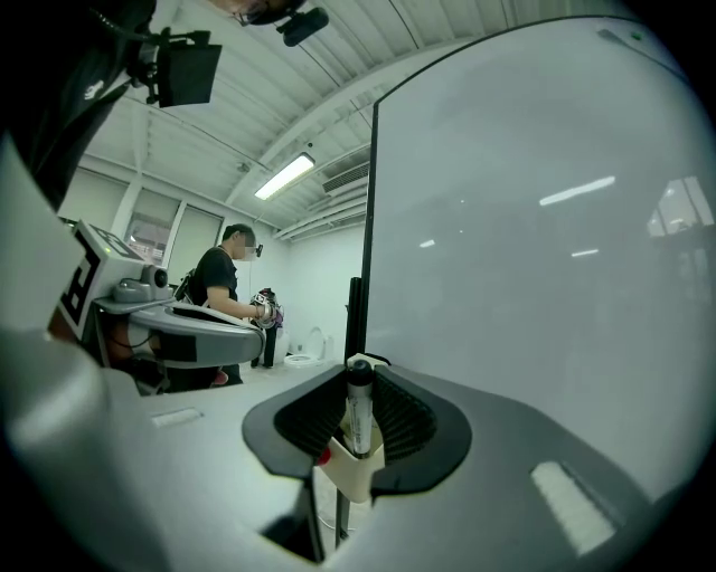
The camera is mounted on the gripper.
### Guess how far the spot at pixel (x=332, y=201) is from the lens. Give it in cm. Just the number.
251.9

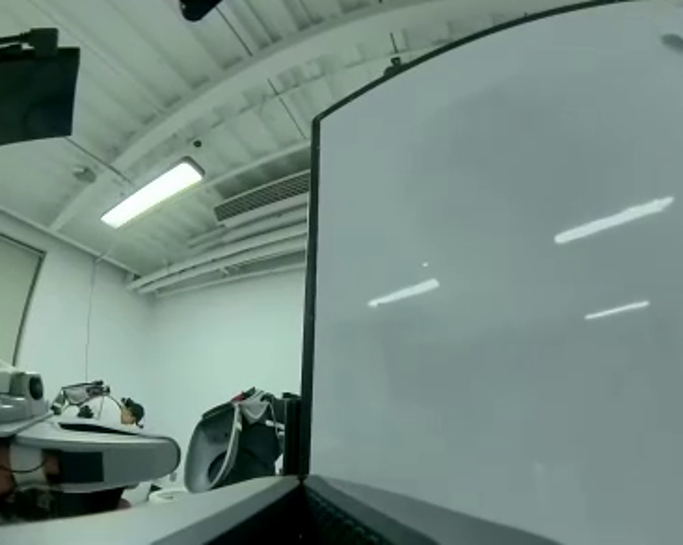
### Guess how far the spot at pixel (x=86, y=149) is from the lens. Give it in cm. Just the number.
171.9

